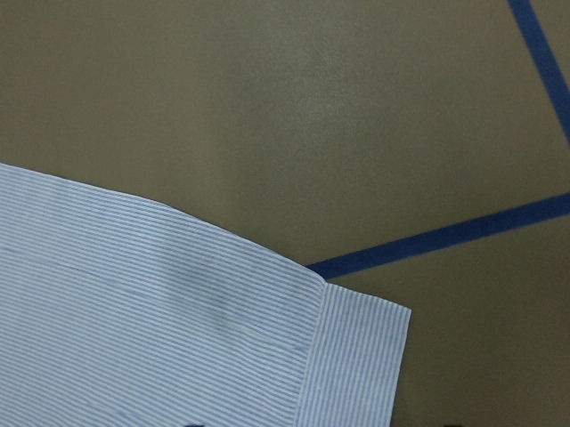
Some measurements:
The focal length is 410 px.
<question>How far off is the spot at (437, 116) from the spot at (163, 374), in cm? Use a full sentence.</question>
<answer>As the crow flies, the spot at (163, 374) to the spot at (437, 116) is 19.8cm.</answer>
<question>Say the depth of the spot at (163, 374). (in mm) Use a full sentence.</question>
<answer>In this image, the depth of the spot at (163, 374) is roughly 217mm.</answer>
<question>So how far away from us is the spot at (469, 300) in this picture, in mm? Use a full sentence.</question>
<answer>The camera sees the spot at (469, 300) at a depth of 200mm.</answer>
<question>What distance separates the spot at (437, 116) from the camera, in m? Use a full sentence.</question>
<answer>The estimated depth of the spot at (437, 116) from the camera is 0.216m.</answer>
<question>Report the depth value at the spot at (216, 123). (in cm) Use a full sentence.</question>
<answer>Measured from the camera, the spot at (216, 123) is 24.2cm away.</answer>
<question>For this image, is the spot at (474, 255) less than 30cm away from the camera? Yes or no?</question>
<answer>Yes.</answer>
